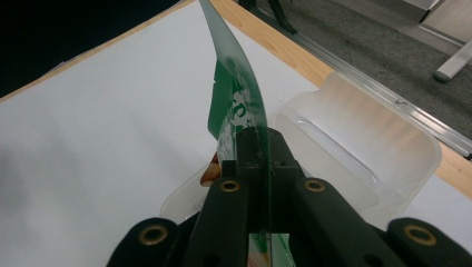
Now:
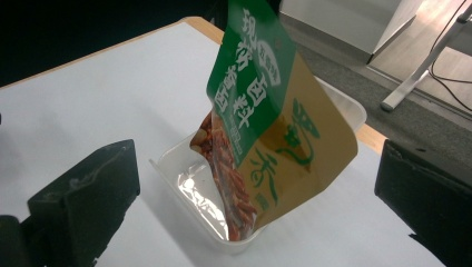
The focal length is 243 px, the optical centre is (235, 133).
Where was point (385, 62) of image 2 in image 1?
[444, 19]
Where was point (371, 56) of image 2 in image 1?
[426, 12]
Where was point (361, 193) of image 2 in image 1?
hidden
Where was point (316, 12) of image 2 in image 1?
out of view
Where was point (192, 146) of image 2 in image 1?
[203, 182]
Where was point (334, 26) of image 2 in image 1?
out of view
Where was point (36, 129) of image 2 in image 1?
[38, 149]
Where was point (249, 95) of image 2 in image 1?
hidden
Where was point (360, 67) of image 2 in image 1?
[410, 27]
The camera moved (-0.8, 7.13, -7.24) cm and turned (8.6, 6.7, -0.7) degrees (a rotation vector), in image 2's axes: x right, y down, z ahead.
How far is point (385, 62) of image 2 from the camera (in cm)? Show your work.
Match in image 1: (444, 19)
Lens distortion: small
Without the rotation = (444, 19) rotated by (-8.6, -6.7, 0.7) degrees = (391, 70)
Parallax in y = 70 - 62 = 8 px, too small to triangulate
Depth ≈ 163.7 cm
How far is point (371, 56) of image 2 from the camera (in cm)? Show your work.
Match in image 1: (426, 12)
Lens distortion: small
Without the rotation = (426, 12) rotated by (-8.6, -6.7, 0.7) degrees = (376, 64)
Parallax in y = 64 - 56 = 8 px, too small to triangulate
Depth ≈ 159.0 cm
